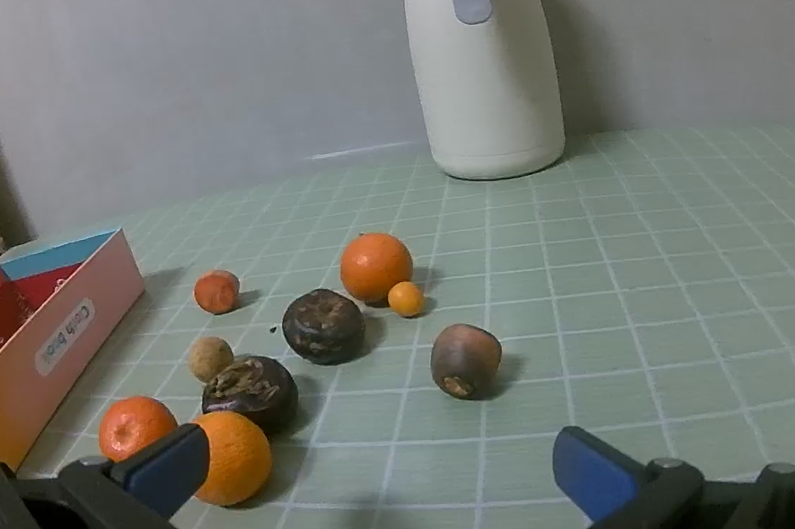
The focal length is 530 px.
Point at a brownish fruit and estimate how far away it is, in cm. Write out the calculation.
Position in the image: (322, 326)
Opposite edges: (282, 326), (364, 326)
Apparent span = 364 − 282 = 82 px
Physical span ≈ 4.3 cm
Depth = focal length × physical span / apparent span = 530 × 4.3 / 82 = 27.8 cm
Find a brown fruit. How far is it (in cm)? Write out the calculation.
Position in the image: (465, 353)
Opposite edges: (453, 395), (475, 326)
Apparent span = √((475 − 453)² + (395 − 326)²) = 72 px
Physical span ≈ 3.2 cm
Depth = focal length × physical span / apparent span = 530 × 3.2 / 72 = 23.6 cm
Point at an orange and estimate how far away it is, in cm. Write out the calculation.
Position in the image: (374, 262)
Opposite edges: (352, 240), (392, 287)
Apparent span = √((392 − 352)² + (287 − 240)²) = 62 px
Physical span ≈ 3.6 cm
Depth = focal length × physical span / apparent span = 530 × 3.6 / 62 = 30.8 cm
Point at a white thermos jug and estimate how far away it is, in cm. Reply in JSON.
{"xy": [504, 98], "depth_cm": 41.6}
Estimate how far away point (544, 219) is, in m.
0.373
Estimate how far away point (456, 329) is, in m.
0.229
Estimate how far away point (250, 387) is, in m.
0.233
